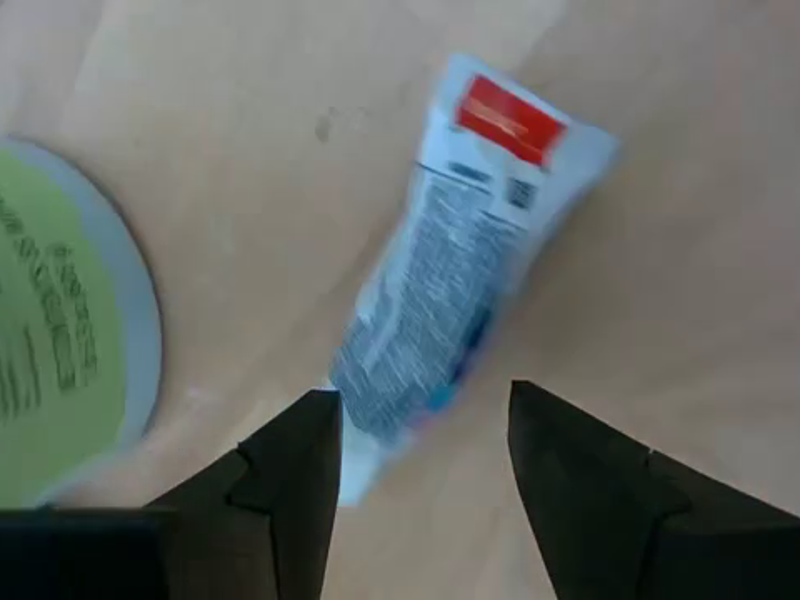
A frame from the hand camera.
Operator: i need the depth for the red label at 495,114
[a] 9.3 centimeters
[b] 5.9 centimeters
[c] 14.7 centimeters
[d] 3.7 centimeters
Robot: [a]
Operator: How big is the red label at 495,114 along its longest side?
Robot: 1.7 centimeters
